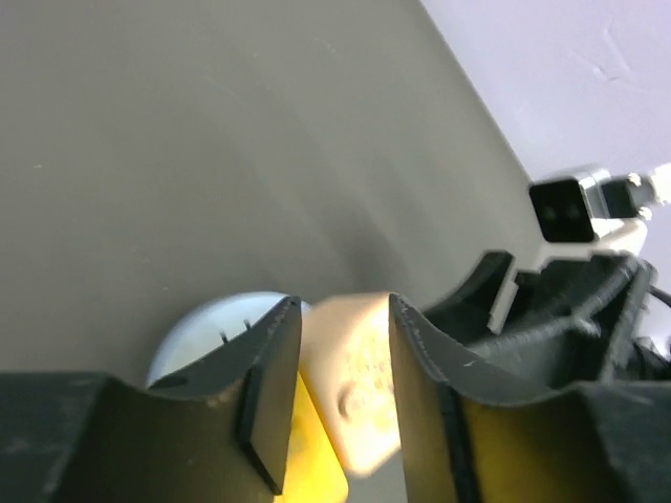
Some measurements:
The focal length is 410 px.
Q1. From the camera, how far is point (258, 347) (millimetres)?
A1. 95mm

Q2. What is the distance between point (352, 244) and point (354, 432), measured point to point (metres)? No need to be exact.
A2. 0.18m

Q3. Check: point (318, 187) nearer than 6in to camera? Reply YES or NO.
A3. NO

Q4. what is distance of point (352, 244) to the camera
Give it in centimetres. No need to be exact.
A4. 32cm

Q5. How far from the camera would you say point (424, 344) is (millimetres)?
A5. 97mm

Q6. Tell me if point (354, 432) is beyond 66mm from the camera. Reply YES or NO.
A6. YES

